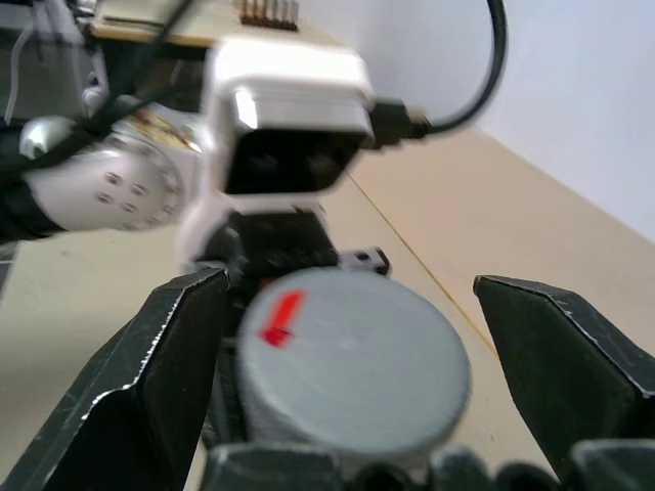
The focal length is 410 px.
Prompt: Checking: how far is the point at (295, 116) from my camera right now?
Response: 10.7 centimeters

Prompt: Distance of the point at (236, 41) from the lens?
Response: 11.2 centimeters

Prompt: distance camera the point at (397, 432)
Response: 7.4 centimeters

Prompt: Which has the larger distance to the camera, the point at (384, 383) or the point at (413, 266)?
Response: The point at (413, 266)

